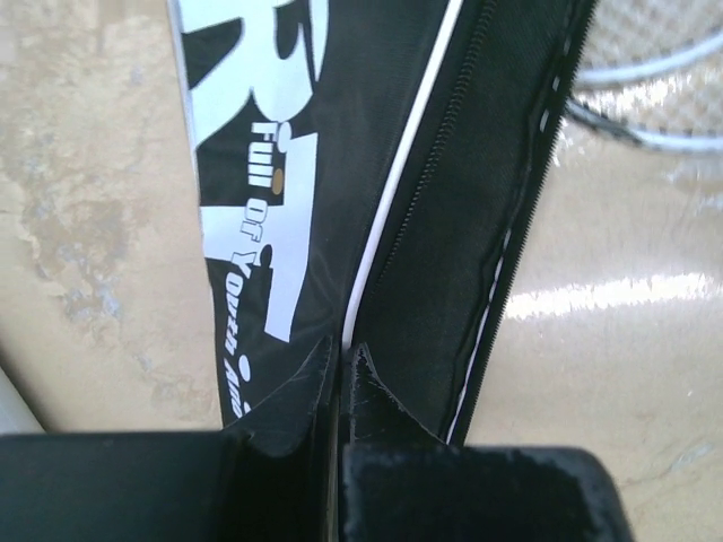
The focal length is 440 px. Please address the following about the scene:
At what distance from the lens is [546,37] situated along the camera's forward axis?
0.199 meters

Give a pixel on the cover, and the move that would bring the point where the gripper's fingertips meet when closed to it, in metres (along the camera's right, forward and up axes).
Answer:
(441, 226), offset (0.046, 0.081, 0.049)

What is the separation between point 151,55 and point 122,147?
0.180 ft

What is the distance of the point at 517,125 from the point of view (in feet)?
0.692

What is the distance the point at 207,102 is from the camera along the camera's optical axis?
22.4cm

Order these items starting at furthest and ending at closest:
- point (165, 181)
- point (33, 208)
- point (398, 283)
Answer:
1. point (33, 208)
2. point (165, 181)
3. point (398, 283)

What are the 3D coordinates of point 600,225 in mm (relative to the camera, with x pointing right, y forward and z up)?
(115, 218, 25)

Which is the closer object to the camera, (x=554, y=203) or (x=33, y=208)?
(x=554, y=203)

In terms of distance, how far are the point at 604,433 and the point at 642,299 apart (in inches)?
3.01

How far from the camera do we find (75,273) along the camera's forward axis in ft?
0.928

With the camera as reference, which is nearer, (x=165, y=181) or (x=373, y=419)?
(x=373, y=419)

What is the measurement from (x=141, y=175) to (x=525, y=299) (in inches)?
9.10

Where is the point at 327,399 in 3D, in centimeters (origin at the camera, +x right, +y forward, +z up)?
(-0.9, 9.3, -2.6)

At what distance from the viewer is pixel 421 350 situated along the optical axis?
9.45 inches

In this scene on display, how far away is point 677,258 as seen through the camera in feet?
0.702

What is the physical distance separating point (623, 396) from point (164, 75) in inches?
12.08

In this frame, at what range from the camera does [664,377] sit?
0.227 meters

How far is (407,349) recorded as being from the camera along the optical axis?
0.783 ft
